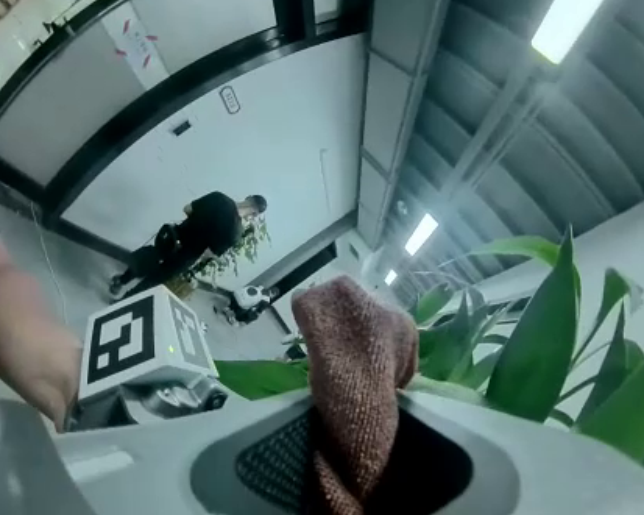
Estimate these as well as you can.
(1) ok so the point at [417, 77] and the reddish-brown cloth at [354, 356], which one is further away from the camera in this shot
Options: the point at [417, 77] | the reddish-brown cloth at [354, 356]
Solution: the point at [417, 77]
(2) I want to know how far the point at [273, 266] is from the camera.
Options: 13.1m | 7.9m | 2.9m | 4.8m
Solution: 4.8m
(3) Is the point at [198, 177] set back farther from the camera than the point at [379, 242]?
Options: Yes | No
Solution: No
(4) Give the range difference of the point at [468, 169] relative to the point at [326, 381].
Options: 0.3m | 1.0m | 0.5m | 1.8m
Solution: 1.8m
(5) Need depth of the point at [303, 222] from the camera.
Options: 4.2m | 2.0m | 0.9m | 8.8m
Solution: 4.2m
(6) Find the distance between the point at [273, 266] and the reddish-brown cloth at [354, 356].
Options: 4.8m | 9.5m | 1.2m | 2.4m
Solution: 4.8m
